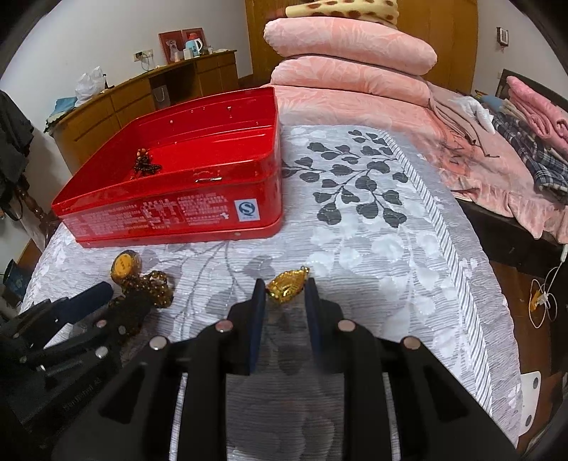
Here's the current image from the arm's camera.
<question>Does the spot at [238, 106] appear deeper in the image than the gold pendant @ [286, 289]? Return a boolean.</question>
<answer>True</answer>
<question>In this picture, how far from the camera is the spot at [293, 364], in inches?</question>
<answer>Around 4.2 inches.</answer>
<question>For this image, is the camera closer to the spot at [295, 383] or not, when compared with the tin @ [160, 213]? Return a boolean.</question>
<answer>True</answer>
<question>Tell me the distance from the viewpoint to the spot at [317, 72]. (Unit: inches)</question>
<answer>Around 24.8 inches.</answer>
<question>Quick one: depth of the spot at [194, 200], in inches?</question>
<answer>Around 5.4 inches.</answer>
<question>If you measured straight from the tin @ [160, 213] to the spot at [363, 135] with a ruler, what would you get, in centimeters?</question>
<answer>Around 27.9 centimeters.</answer>
